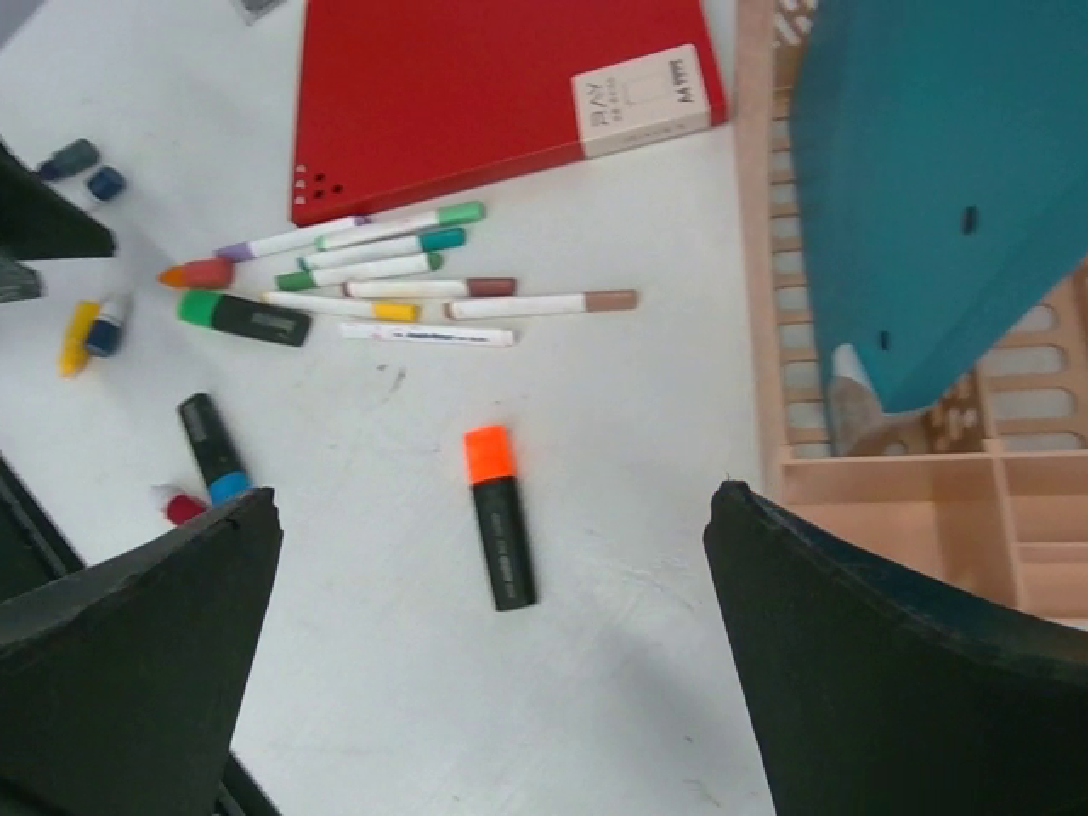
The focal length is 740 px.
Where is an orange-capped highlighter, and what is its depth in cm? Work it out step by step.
Position in the image: (490, 454)
Edges: (484, 429), (516, 608)
Span in pixels = sqrt((516 - 484)^2 + (608 - 429)^2) = 182 px
Real span ≈ 10.4 cm
Depth = focal length * real span / span in pixels = 740 * 10.4 / 182 = 42.3 cm
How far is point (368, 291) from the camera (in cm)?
49.8
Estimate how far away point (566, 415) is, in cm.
44.0
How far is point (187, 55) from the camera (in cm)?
64.5
